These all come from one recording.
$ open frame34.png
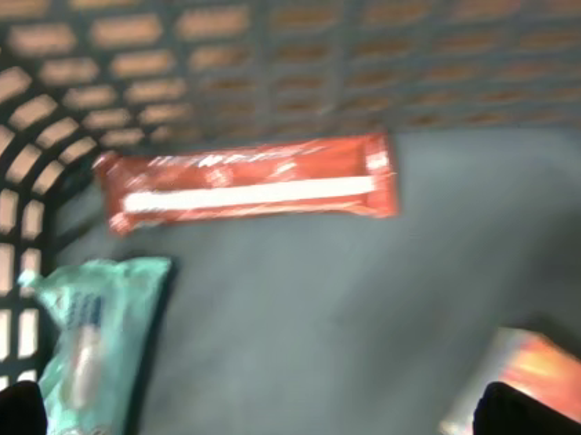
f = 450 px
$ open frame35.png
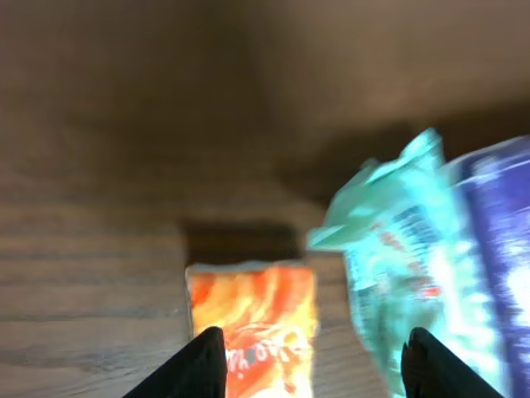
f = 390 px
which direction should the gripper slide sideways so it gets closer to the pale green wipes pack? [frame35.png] right
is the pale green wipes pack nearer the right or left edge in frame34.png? left
